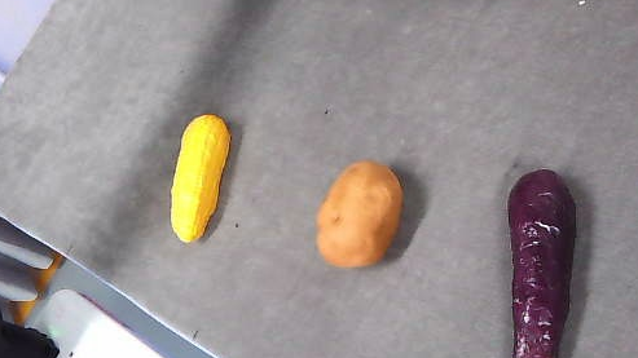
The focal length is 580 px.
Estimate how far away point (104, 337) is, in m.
0.600
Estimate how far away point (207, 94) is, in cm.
64.8
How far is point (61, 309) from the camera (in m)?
0.641
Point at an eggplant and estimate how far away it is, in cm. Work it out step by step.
Position in the image: (542, 269)
Endpoints: (513, 279), (571, 277)
Span in pixels = sqrt((571 - 513)**2 + (279 - 277)**2) = 58 px
Actual span ~ 3.7 cm
Distance = focal length * actual span / span in pixels = 580 * 3.7 / 58 = 37.0 cm
